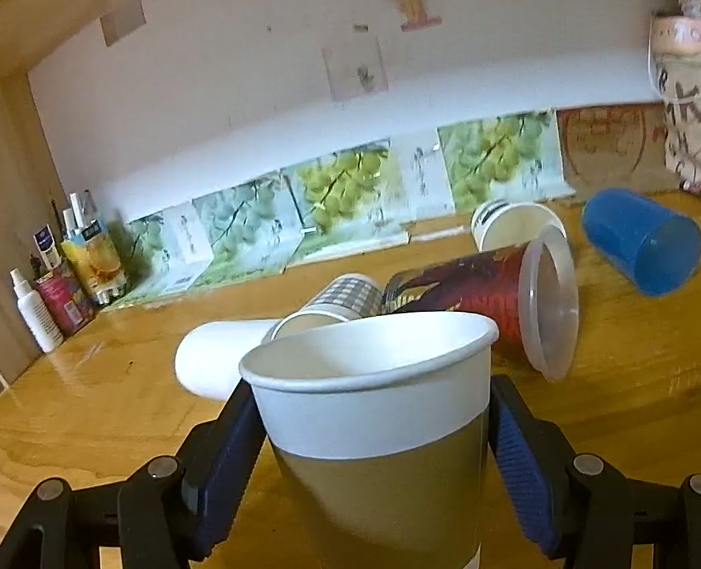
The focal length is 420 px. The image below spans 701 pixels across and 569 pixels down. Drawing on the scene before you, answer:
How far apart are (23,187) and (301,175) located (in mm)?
485

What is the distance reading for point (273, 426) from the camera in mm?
95

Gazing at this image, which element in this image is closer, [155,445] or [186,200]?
[155,445]

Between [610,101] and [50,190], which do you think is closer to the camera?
[610,101]

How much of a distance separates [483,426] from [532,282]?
0.381 feet

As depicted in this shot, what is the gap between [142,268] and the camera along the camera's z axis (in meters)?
0.669

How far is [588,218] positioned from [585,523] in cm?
32.0

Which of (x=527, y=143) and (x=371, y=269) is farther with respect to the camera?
(x=527, y=143)

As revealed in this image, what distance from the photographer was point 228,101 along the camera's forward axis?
0.515m

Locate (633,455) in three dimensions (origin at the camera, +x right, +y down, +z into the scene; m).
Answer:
(0.142, 0.089, 0.164)

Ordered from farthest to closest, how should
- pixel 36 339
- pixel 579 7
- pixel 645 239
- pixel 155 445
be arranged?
pixel 36 339 → pixel 579 7 → pixel 155 445 → pixel 645 239

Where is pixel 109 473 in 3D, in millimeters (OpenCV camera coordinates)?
(-190, 147, 262)

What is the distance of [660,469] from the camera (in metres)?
0.149

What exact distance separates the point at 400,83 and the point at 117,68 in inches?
16.91

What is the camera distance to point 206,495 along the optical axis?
0.074 meters

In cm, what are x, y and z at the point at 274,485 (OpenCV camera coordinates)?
(-4.6, 11.9, 22.5)

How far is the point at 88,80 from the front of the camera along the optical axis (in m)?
0.515

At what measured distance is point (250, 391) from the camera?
4.21 inches

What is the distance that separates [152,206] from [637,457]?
0.680 meters

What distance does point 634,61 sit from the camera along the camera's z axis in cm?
39.3

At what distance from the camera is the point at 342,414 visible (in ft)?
0.270

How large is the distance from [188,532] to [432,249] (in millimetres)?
402

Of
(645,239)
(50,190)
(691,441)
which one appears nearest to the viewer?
(691,441)
